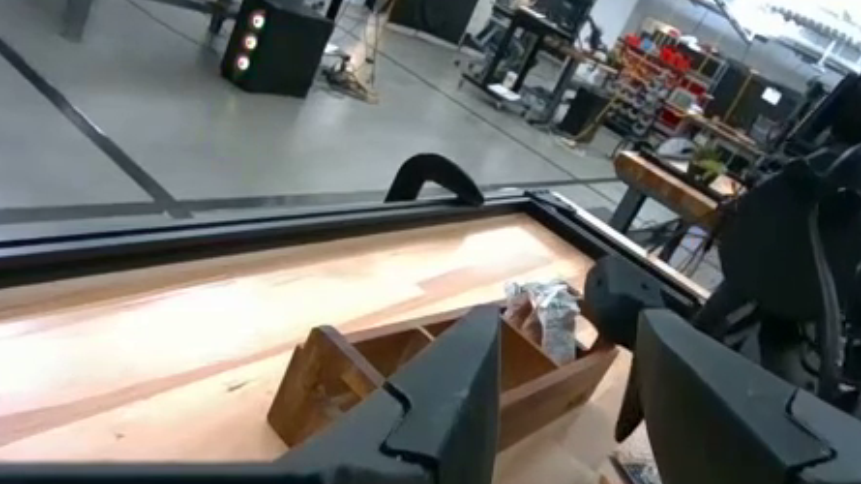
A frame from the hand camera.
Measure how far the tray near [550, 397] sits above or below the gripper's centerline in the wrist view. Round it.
Down: 8 in.

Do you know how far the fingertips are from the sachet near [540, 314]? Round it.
13 in.

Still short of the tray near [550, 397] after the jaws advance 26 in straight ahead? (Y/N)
N.

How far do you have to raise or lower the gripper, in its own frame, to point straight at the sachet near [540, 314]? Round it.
Down: 6 in.

